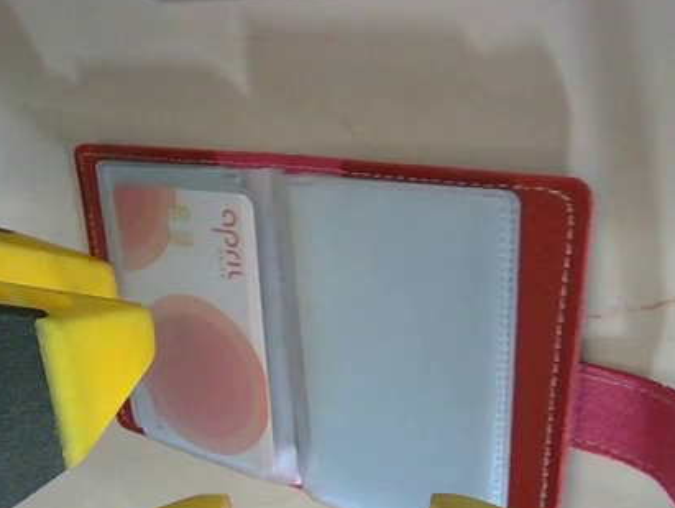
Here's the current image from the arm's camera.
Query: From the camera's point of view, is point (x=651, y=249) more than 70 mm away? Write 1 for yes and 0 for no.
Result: 1
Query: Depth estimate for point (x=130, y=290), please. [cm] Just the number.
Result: 20.3
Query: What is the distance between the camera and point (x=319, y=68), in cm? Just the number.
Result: 15.5
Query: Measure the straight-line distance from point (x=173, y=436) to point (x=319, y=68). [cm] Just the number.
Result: 13.1
